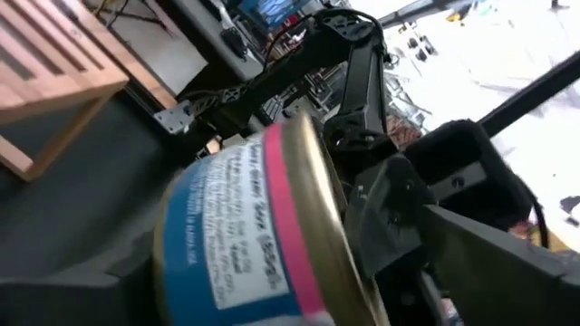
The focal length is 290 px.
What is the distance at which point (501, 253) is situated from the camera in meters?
0.069

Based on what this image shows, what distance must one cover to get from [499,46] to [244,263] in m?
4.253

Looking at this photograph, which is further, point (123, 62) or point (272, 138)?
point (123, 62)

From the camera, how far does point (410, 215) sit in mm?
149

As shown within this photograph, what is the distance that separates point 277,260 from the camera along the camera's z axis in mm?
64

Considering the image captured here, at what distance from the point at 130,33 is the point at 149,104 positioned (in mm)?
2689

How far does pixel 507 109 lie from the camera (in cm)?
53.9

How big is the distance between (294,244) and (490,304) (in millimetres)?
53

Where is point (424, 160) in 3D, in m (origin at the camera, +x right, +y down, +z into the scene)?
(0.080, -0.003, 0.177)

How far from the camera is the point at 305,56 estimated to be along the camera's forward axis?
48.8 centimetres

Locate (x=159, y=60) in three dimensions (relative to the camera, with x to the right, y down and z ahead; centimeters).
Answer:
(-128.3, -101.4, 280.1)

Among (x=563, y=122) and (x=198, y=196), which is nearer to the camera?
(x=198, y=196)

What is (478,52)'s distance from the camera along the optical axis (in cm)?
353.3

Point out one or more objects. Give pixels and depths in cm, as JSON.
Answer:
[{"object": "can", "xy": [245, 244], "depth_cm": 6.6}]

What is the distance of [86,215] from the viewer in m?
0.354

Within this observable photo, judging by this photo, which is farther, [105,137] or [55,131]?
[105,137]

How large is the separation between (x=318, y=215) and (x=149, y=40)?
346.0cm

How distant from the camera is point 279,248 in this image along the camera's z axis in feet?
0.212
